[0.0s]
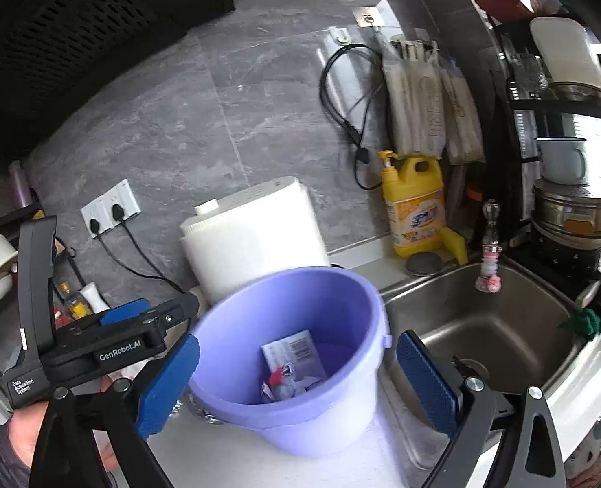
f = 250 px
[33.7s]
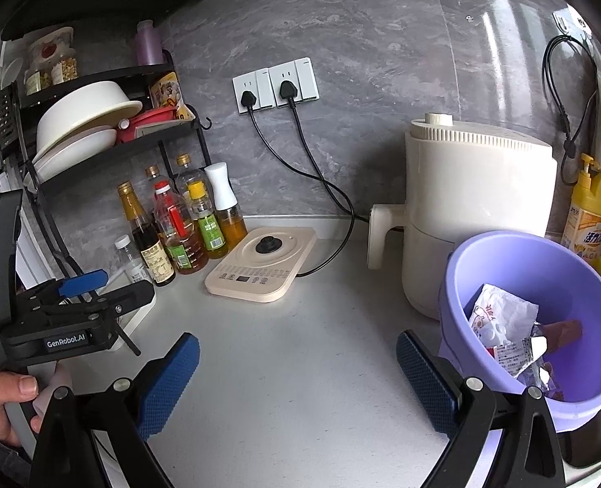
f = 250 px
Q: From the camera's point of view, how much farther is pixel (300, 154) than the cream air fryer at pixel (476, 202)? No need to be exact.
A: about 11 inches
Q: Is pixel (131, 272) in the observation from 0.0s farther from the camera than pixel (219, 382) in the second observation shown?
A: yes
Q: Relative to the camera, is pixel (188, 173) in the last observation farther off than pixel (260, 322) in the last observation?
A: yes
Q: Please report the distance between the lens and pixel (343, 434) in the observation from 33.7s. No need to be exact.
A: about 8 inches
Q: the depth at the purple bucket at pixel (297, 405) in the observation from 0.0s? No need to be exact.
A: about 5 inches
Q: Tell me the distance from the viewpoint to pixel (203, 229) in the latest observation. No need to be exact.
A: about 21 inches
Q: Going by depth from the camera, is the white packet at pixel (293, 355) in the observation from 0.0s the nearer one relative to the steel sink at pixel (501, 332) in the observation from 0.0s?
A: yes
